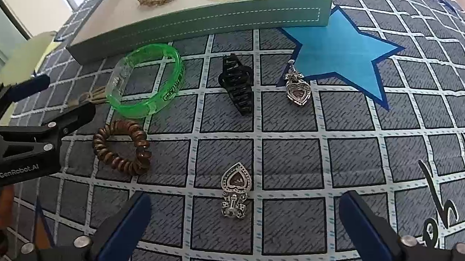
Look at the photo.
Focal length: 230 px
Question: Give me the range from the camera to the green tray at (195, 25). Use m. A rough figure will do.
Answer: 0.19 m

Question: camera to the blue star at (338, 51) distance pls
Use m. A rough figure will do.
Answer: 0.18 m

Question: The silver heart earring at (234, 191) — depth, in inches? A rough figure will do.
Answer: 5 in

